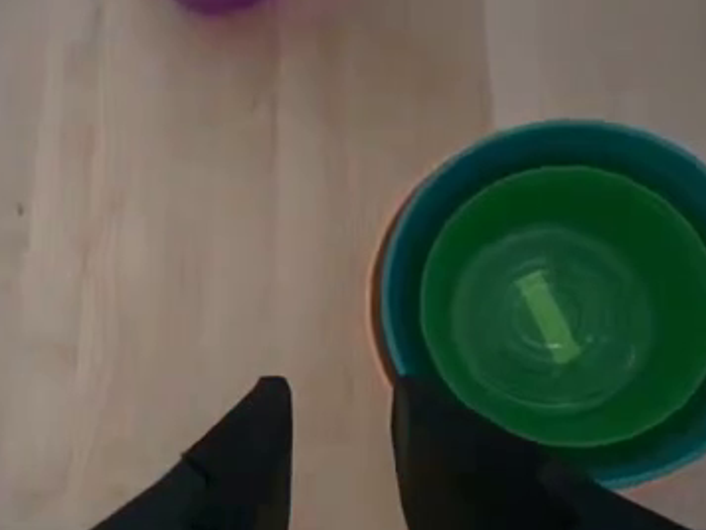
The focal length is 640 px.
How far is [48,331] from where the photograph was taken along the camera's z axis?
15.23 inches

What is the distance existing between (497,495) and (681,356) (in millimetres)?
240

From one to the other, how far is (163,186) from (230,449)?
35.2cm

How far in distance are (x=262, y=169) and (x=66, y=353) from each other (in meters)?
0.167

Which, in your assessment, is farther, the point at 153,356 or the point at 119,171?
the point at 119,171

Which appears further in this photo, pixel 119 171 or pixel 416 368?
pixel 119 171

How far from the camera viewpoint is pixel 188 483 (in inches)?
2.60

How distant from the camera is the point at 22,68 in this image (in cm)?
44.2

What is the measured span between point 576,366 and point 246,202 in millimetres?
209

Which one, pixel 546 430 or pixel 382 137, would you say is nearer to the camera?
pixel 546 430

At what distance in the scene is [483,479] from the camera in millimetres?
72

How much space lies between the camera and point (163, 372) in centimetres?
37.0

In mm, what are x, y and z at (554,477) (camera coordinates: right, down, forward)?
(22, 24, 73)

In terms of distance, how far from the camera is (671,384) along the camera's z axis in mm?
271

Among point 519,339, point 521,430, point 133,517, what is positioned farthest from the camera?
point 519,339

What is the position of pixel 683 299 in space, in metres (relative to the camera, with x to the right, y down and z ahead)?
(0.138, 0.015, 0.284)

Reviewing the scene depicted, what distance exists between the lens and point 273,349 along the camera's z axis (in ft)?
1.199

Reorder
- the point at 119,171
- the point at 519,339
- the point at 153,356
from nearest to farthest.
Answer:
1. the point at 519,339
2. the point at 153,356
3. the point at 119,171

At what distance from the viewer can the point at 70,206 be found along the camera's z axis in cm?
40.8

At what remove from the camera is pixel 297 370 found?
1.182 ft

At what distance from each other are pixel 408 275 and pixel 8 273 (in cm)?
27.6

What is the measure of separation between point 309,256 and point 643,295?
0.575ft

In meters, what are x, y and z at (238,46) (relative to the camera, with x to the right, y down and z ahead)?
(-0.076, -0.143, 0.422)
